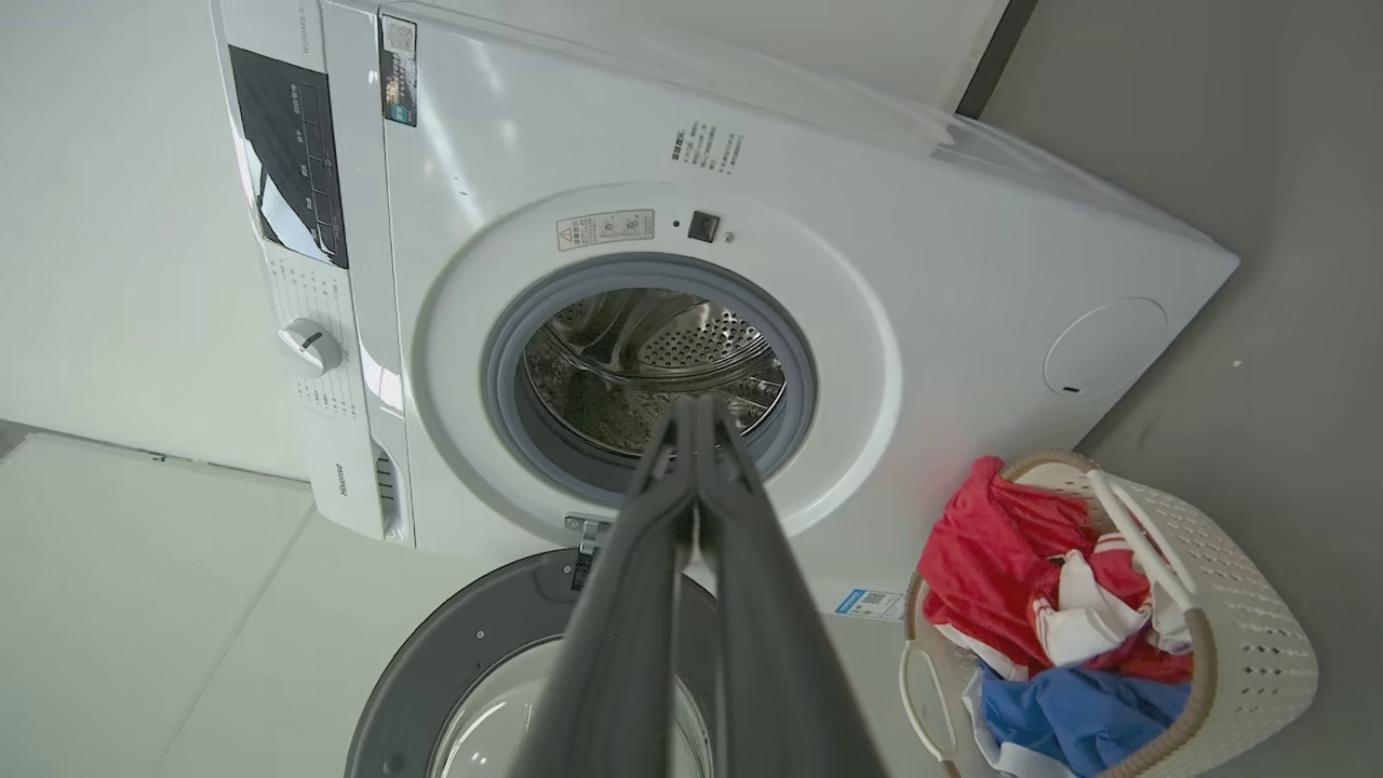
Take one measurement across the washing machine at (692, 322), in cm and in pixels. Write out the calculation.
Actual size ≈ 87.2 cm
Edges: (293, 397), (1193, 230)
Apparent size = √((1193 − 293)² + (397 − 230)²) = 915 px
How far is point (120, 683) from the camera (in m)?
0.945
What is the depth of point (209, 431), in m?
1.393
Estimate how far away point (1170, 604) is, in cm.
41.4
